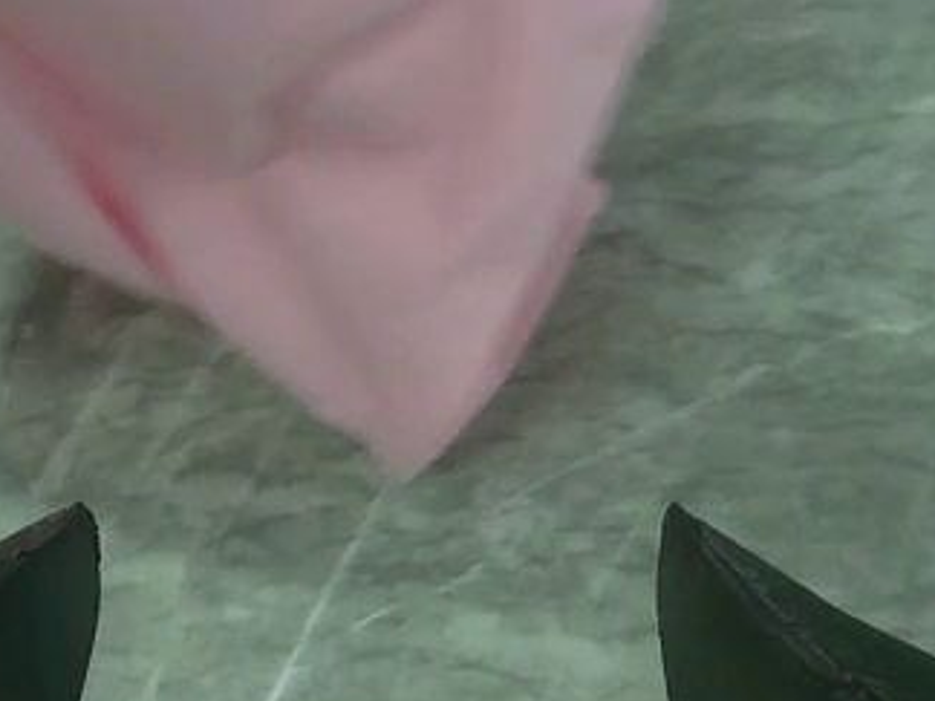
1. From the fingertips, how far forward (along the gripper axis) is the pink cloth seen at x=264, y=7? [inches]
approximately 4.7 inches
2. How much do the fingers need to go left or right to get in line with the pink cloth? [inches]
1.0 inches to the left
